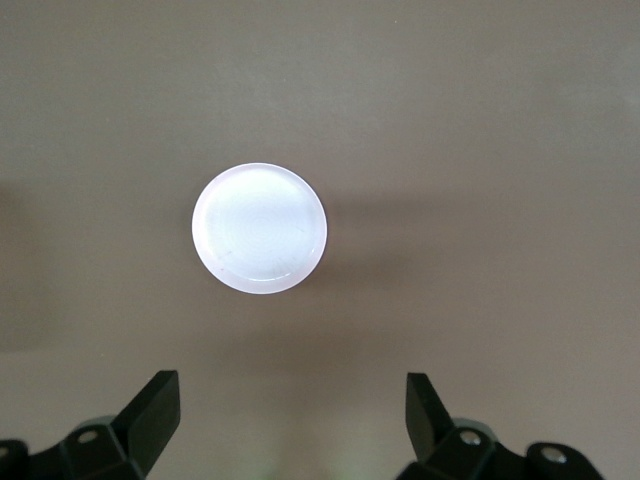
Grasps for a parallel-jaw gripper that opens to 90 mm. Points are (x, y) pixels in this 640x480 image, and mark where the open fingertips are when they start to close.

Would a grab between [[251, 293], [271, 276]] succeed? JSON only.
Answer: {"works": false, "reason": "slips"}

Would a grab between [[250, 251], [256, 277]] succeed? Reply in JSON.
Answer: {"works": false, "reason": "misses"}

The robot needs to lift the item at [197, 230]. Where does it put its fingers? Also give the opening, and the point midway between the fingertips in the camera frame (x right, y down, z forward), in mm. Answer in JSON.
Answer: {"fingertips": [[306, 226], [331, 223]], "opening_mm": 36, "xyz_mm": [-5, -23, 547]}

